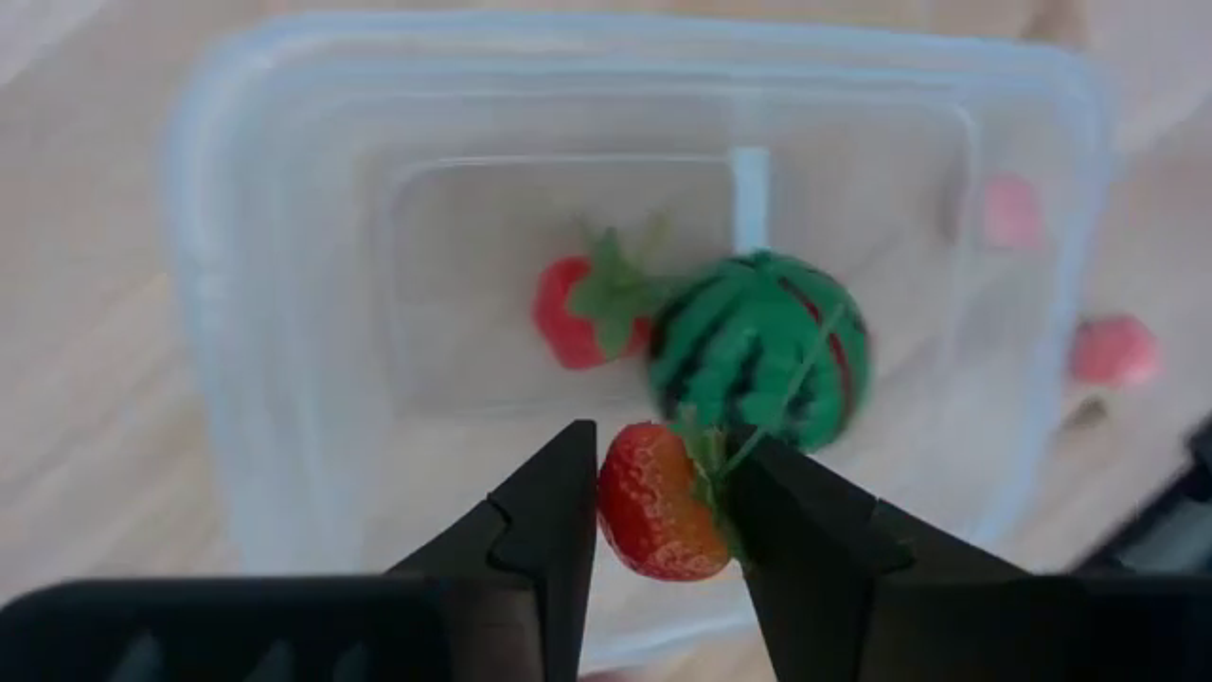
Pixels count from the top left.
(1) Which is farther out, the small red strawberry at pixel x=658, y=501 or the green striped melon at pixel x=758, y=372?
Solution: green striped melon
